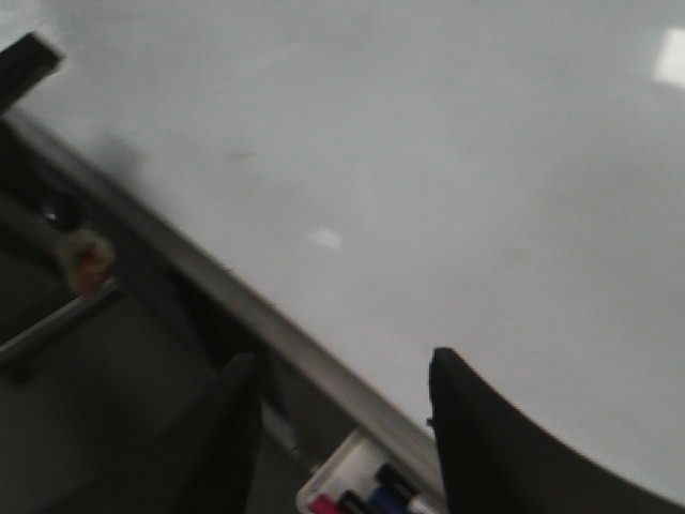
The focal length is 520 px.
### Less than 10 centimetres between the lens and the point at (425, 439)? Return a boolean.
false

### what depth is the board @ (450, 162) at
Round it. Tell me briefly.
Somewhere near 25 centimetres.

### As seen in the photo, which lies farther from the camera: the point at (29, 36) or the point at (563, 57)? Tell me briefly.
The point at (29, 36), by depth.

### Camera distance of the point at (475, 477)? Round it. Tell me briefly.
Around 8 centimetres.

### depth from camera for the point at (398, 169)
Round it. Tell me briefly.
Around 27 centimetres.

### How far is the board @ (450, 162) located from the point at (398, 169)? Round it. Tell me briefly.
~3 centimetres

